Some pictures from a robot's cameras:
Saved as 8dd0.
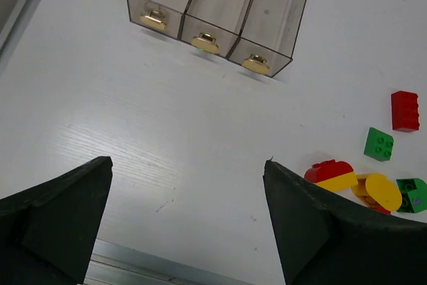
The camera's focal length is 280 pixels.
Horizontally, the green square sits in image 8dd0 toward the right.
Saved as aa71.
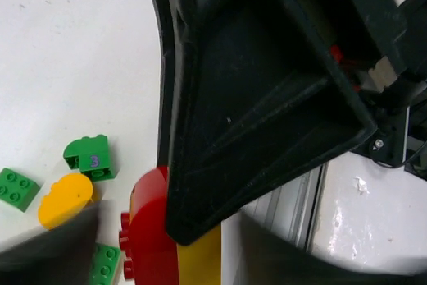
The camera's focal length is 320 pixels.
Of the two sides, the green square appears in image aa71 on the left.
